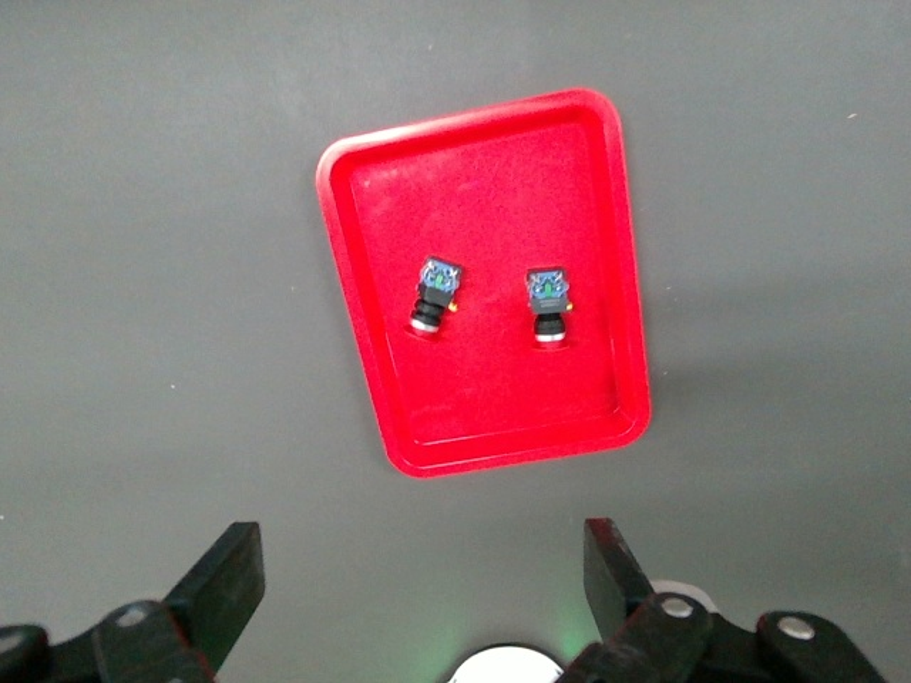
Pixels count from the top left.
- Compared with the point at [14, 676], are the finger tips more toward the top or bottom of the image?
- top
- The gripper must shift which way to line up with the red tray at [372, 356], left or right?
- left
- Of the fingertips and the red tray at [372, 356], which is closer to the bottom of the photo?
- the fingertips
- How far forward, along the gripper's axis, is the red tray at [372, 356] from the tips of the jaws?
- about 14.6 inches
